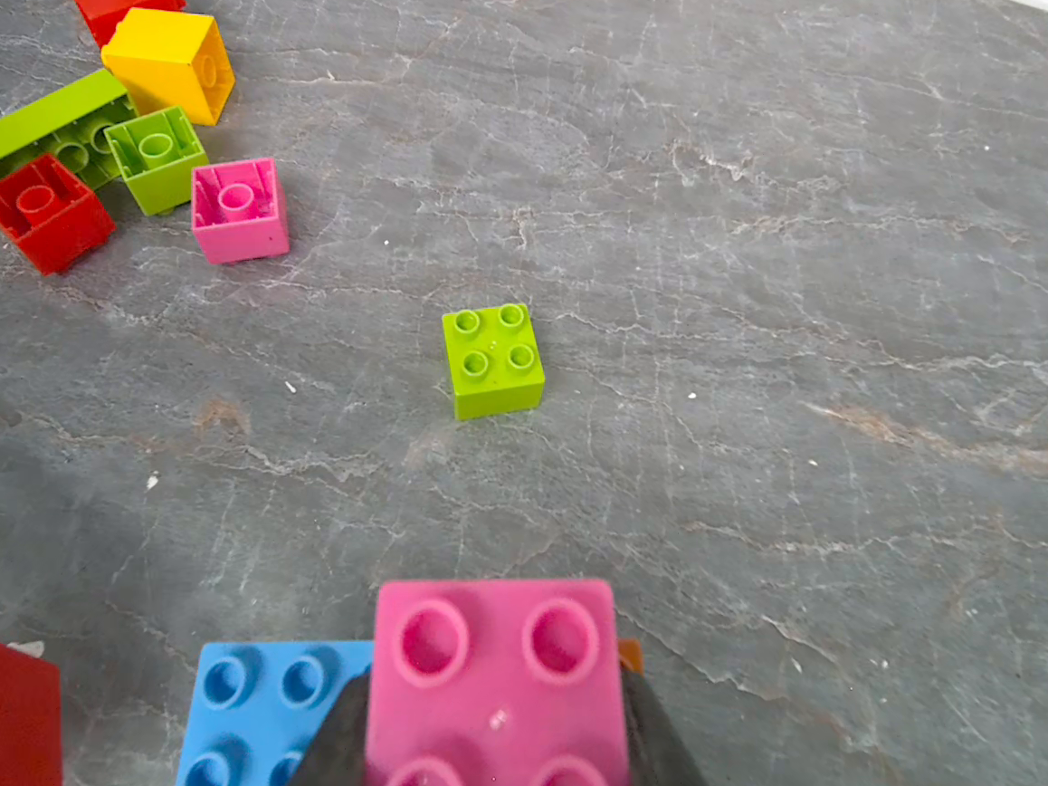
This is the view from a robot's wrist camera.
1. The green brick located at <494, 367> or the pink brick located at <494, 736>: which one is nearer the camera?
The pink brick.
2. Is the green brick located at <494, 367> small enough across to fit a 3 inches opening? Write 1 for yes and 0 for no.
1
3. How far apart are the pink brick located at <494, 736> and the green brick located at <494, 367> in real space, point to point, in inches? Spell it out.
Six inches.
